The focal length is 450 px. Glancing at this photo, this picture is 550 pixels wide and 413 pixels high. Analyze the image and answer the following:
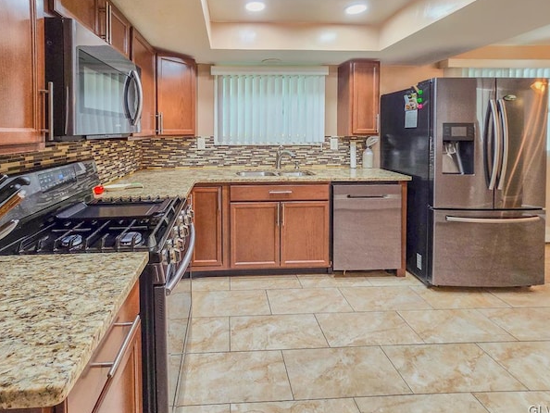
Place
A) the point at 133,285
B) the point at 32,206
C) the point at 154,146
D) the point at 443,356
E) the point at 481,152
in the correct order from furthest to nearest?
the point at 154,146 → the point at 481,152 → the point at 443,356 → the point at 32,206 → the point at 133,285

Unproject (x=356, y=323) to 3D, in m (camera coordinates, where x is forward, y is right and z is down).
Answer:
(2.91, 0.52, 0.75)

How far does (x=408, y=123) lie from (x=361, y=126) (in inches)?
19.4

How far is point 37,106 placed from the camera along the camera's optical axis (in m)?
1.36

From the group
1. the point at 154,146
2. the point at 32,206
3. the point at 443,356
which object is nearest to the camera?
the point at 32,206

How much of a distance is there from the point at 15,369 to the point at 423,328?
256 centimetres

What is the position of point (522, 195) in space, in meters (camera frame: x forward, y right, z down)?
(3.45, 1.87, -0.08)

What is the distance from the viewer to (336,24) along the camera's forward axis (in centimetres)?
369

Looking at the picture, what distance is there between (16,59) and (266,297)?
97.7 inches

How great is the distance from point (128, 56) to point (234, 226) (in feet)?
5.16

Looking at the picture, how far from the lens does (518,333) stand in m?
2.77

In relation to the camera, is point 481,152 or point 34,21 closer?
point 34,21

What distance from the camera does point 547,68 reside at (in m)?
4.68

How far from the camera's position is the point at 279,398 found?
2082 mm

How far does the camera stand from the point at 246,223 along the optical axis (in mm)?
3772

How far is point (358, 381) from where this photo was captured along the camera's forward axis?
2228 mm

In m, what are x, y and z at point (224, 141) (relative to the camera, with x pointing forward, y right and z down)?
(4.35, -0.49, -0.63)

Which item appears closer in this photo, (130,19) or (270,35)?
(130,19)

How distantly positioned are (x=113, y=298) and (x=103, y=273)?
213 millimetres

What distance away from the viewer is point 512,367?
7.76 ft

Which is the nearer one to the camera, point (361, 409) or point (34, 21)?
point (34, 21)

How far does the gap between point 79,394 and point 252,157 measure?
3.69 m

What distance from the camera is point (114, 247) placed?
57.0 inches
